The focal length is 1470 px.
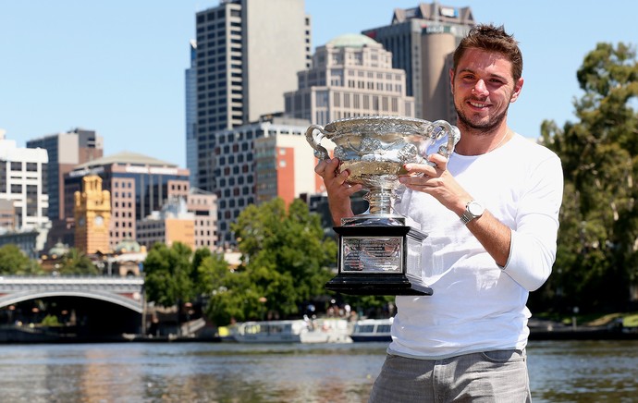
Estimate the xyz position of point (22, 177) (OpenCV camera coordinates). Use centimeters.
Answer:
(-841, -67, 4184)

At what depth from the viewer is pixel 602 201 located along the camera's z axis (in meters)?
65.9

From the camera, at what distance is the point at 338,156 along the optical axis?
18.6ft

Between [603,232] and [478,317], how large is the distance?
65206 millimetres

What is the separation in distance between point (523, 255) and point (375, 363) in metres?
47.6

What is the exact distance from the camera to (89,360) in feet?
217

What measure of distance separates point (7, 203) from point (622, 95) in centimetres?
3390

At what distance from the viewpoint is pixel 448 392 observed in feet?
18.4

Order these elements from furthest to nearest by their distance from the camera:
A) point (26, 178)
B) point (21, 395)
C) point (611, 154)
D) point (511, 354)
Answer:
point (611, 154), point (26, 178), point (21, 395), point (511, 354)

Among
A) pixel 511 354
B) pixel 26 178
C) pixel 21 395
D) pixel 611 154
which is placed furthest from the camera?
pixel 611 154

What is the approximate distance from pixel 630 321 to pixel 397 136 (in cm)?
6720

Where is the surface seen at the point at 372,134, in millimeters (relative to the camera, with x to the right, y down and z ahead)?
(200, -253, 5555)

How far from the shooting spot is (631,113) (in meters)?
65.1

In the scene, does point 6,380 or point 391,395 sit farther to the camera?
point 6,380

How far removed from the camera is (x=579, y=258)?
72.8 metres

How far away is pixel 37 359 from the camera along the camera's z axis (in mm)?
68812

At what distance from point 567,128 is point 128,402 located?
38.0m

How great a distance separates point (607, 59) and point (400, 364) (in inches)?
2488

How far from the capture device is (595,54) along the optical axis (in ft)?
219

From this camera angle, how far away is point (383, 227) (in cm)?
551

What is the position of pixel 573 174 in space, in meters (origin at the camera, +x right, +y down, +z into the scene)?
(11.49, -1.23, 66.50)

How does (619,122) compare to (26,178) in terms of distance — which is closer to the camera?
(26,178)
